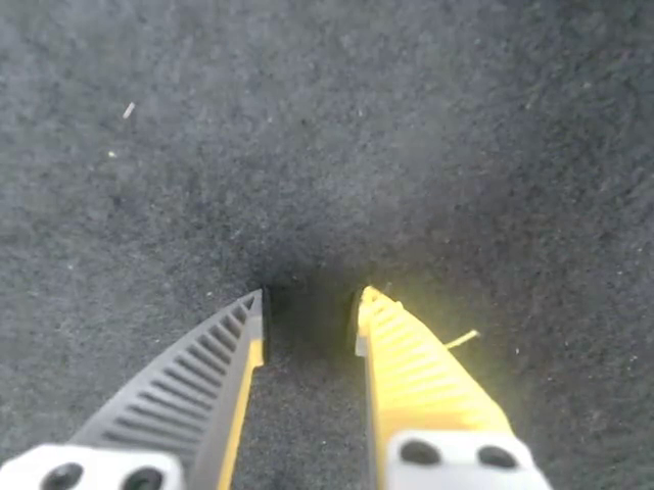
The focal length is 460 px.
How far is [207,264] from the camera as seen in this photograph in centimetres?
10.7

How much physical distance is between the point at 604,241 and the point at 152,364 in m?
0.099

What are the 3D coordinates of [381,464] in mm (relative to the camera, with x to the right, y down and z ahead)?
(10, 34, 70)

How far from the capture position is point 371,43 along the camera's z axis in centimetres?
8.3

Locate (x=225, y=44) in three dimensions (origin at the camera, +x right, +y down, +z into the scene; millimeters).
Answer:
(-16, -35, 84)

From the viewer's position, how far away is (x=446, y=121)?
0.091m

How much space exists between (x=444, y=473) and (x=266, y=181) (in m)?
0.062

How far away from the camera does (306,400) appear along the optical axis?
5.11 inches

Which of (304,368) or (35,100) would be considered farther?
(304,368)

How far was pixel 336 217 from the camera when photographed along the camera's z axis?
0.332 ft

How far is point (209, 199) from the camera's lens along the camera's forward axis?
0.325 ft

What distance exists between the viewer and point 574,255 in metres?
0.105

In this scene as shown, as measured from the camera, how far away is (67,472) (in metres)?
0.068

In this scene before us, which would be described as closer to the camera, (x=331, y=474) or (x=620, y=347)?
(x=620, y=347)

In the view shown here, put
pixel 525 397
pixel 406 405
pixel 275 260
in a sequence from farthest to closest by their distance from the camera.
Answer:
pixel 525 397, pixel 275 260, pixel 406 405

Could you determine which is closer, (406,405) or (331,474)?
(406,405)

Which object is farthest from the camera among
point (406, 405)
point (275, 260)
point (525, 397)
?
point (525, 397)

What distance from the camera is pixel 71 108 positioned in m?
0.090

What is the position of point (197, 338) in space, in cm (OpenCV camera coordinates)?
(-2.4, 2.0, 9.5)

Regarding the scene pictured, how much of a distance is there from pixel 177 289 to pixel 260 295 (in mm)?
21

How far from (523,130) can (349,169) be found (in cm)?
3.4

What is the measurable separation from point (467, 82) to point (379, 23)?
0.78 inches

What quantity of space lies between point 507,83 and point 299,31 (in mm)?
40
